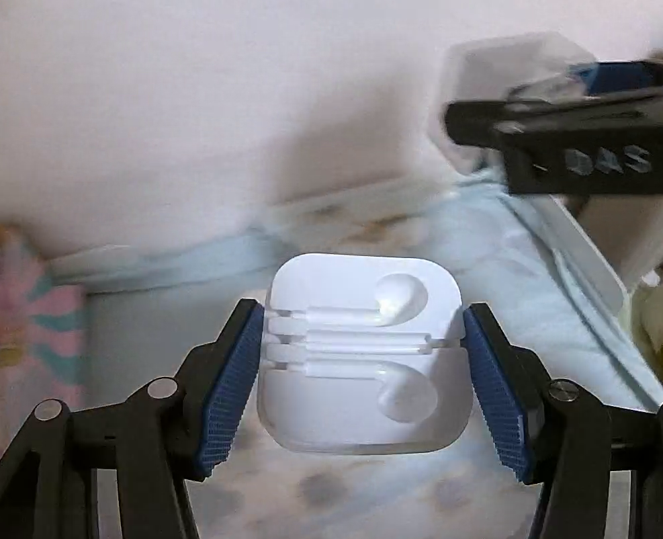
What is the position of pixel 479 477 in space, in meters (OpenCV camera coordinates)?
(0.103, 0.152, 0.257)

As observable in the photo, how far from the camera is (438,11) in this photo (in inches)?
9.97

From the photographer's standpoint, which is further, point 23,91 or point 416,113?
point 416,113

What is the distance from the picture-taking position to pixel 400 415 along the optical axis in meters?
0.110

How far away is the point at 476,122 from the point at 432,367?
110 mm

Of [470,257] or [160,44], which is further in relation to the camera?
[470,257]

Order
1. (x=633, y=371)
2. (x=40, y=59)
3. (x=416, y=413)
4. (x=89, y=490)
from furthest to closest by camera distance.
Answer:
(x=633, y=371)
(x=40, y=59)
(x=416, y=413)
(x=89, y=490)

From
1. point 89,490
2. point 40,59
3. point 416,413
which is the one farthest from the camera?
point 40,59

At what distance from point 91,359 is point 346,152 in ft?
0.945

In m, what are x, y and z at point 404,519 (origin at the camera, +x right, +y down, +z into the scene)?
(0.046, 0.172, 0.241)

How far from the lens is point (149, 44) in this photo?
0.222m

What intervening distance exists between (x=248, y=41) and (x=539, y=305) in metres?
0.330

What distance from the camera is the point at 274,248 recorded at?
36.7 cm

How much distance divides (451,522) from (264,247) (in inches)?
10.80

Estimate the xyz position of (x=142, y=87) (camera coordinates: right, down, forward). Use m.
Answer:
(-0.134, -0.123, 0.245)

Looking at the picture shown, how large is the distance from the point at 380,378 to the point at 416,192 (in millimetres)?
302

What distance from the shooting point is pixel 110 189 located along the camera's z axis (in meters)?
0.304

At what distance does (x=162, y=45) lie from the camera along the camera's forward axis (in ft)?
0.742

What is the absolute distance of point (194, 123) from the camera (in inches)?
11.13

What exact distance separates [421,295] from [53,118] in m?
0.284

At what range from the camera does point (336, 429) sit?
10.7cm

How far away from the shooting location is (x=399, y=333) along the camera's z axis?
0.116 meters

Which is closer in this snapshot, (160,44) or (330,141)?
(160,44)
